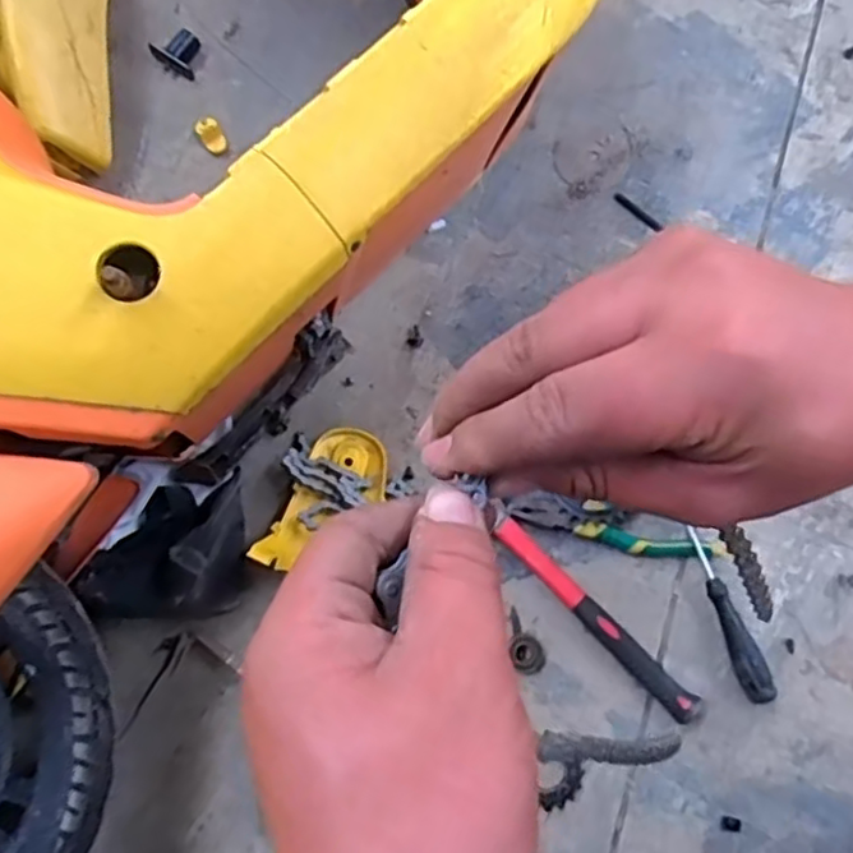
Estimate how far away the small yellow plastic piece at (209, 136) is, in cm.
88.3
